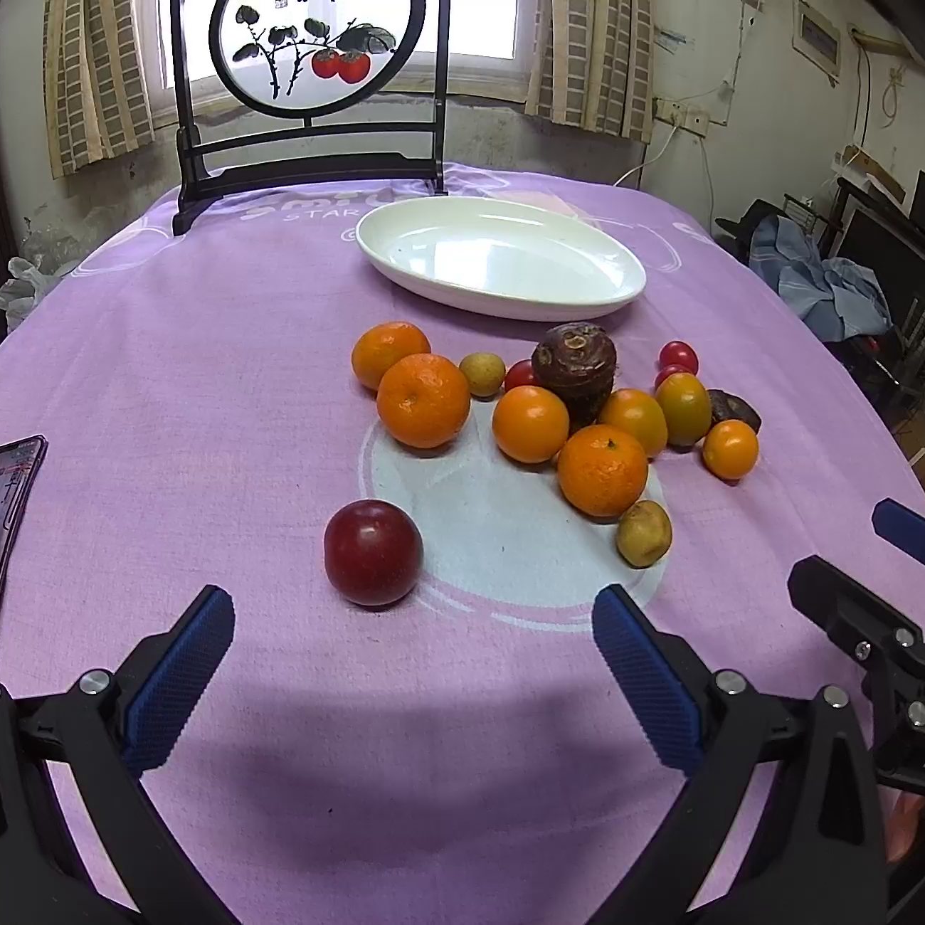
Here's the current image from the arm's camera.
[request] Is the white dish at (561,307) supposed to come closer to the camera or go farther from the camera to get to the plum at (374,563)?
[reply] closer
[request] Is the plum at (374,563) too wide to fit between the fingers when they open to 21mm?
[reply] yes
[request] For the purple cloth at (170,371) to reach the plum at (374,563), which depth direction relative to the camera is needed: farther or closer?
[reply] closer
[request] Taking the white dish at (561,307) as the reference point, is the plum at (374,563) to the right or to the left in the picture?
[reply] left
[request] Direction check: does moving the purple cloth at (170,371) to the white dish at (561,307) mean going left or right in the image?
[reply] right
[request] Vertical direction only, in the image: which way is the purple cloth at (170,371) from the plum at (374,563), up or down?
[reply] up
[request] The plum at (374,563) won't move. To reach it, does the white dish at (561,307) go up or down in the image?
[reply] down
